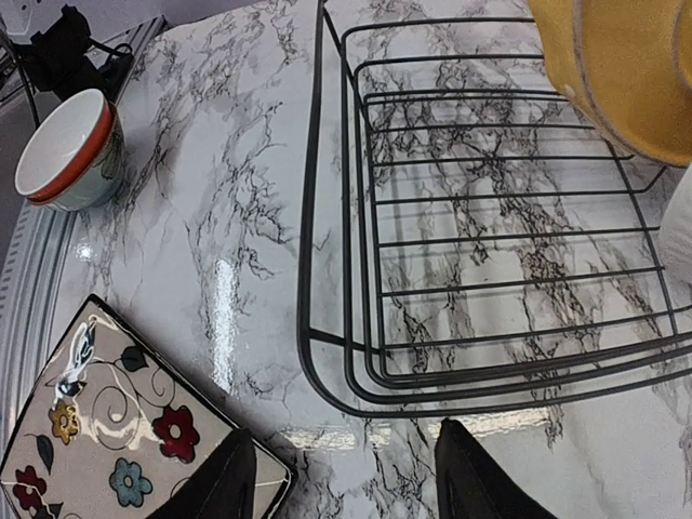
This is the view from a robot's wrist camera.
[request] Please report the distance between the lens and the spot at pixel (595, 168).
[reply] 23.7 centimetres
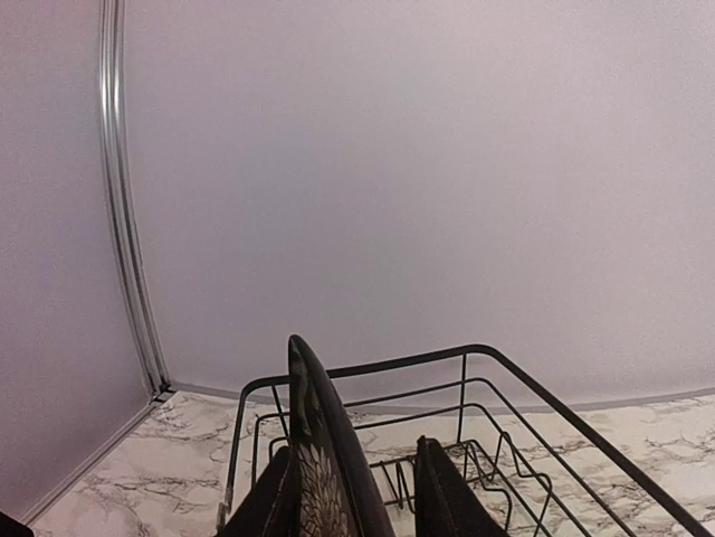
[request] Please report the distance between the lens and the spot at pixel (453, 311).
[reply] 45.2 centimetres
